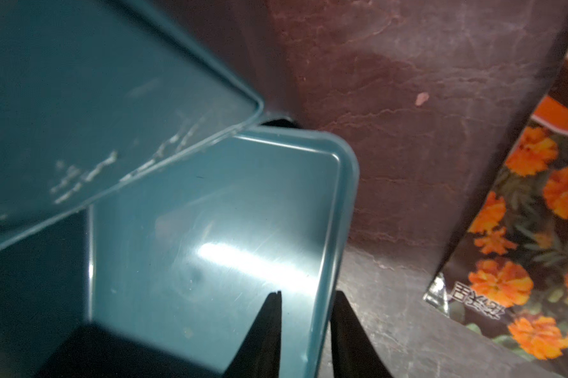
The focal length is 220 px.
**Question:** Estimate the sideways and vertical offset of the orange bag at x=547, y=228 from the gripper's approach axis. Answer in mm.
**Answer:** right by 121 mm; up by 22 mm

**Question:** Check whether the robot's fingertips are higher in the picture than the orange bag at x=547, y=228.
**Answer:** no

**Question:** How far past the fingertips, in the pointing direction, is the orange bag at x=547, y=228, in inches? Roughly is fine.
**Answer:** 1 in

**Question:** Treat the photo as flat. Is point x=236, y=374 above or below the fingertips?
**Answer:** below

